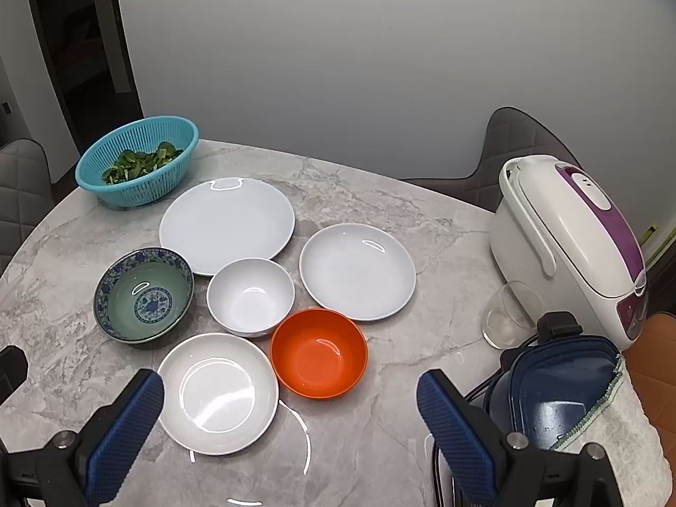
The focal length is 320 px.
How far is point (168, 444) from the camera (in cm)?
33.4
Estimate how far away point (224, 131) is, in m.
1.13
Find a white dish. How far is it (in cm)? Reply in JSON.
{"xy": [222, 390], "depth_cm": 37.4}
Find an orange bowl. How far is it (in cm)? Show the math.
Position in the image: (319, 350)
Endpoints: (271, 342), (365, 365)
Size in pixels = √((365 − 271)² + (365 − 342)²) = 97 px
True size ≈ 11.2 cm
Depth = focal length × true size / size in pixels = 320 × 11.2 / 97 = 36.9 cm
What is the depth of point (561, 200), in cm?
30.8
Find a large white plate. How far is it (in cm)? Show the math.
Position in the image: (222, 222)
Endpoints: (160, 242), (290, 205)
Size in pixels = √((290 − 160)² + (242 − 205)²) = 135 px
True size ≈ 23.1 cm
Depth = focal length × true size / size in pixels = 320 × 23.1 / 135 = 54.8 cm
